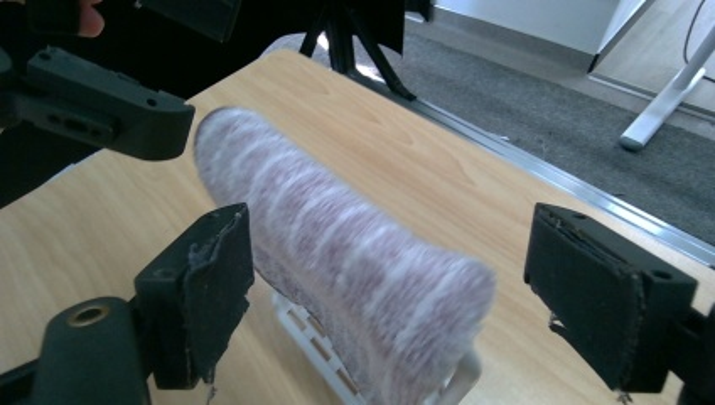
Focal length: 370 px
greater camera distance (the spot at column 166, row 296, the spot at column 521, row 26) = spot at column 521, row 26
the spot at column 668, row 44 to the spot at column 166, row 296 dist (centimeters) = 198.0
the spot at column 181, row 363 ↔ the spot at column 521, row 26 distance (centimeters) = 170.8
